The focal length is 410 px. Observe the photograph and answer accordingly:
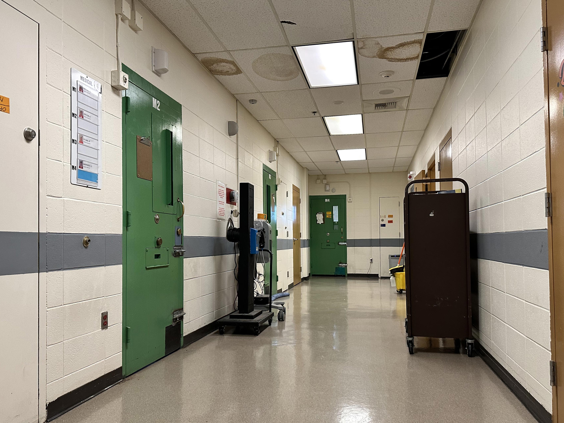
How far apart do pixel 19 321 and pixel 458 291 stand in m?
3.12

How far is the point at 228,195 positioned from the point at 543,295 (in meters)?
3.68

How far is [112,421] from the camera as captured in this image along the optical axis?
89.1 inches

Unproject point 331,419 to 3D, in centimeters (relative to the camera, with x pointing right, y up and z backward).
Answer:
(27, -114, -225)

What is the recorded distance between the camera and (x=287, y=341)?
13.3 feet

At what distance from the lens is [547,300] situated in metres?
2.09

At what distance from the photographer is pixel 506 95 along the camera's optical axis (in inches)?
107

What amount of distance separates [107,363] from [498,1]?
369cm

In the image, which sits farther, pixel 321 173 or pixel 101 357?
pixel 321 173

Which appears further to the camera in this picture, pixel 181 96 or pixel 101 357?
pixel 181 96

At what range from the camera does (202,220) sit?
434 centimetres

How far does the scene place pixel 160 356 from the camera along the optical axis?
3.46 metres

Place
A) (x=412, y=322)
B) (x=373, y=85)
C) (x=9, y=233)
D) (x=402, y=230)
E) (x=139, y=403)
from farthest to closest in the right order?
1. (x=402, y=230)
2. (x=373, y=85)
3. (x=412, y=322)
4. (x=139, y=403)
5. (x=9, y=233)

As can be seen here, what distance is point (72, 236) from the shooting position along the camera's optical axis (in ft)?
8.22

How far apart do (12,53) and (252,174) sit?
13.7ft

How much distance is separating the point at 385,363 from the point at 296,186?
268 inches

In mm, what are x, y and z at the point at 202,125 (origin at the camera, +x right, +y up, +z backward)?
(-855, 927, -4428)

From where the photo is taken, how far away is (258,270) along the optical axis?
6.33 metres

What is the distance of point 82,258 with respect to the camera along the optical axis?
2.58m

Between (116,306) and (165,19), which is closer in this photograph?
(116,306)

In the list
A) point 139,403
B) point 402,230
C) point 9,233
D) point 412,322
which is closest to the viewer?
point 9,233

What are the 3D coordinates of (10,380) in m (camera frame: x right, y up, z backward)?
(-1.33, -0.83, -2.05)

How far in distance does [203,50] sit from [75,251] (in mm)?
2487
